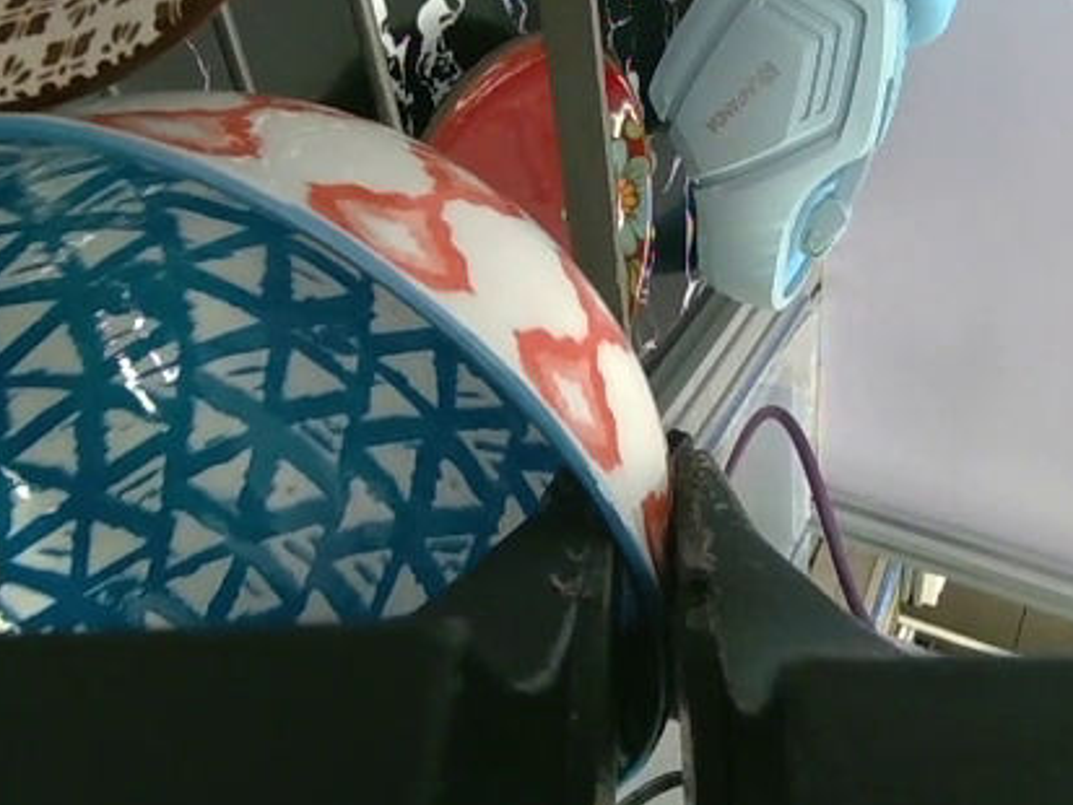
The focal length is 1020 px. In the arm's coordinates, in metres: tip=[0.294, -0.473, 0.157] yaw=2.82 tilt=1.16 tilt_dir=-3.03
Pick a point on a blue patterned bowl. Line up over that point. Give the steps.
Blue patterned bowl: at (188, 414)
Going straight down, the gripper lands at: (32, 283)
Error right in the picture ≈ -0.028 m, after correcting for the viewing angle (in raw pixels, the point is right of the landing spot)
Error up in the picture ≈ 0.006 m, after correcting for the viewing angle (in raw pixels, the point is below the landing spot)
Picture right, in the arm's axes = (cos(yaw), sin(yaw)) = (cos(2.82), sin(2.82)) = (-0.949, 0.316)
Picture up, in the arm's axes = (-sin(yaw), cos(yaw)) = (-0.316, -0.949)
Move = error right × picture right + error up × picture up = -0.028 × (-0.949, 0.316) + 0.006 × (-0.316, -0.949) = (0.025, -0.015) m
New position = tip + move = (0.294, -0.473) + (0.025, -0.015) = (0.319, -0.488) m
Length of the move = √(0.025² + (-0.015)²) = 0.029 m
Already lined up (within 0.02 m)? 0.029 ≥ 0.02, so no
